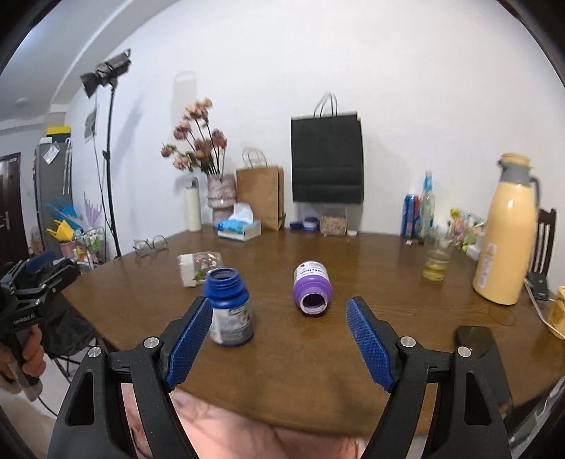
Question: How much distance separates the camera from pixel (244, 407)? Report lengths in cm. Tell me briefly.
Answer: 17.4 centimetres from the camera.

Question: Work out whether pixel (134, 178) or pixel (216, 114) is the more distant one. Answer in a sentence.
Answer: Pixel (134, 178), it's more distant.

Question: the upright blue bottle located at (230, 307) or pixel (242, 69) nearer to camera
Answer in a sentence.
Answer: It looks like the upright blue bottle located at (230, 307) is nearer.

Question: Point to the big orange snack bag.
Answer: This image doesn't seem to have a big orange snack bag in it.

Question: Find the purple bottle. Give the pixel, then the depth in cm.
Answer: (313, 288), 32.3 centimetres

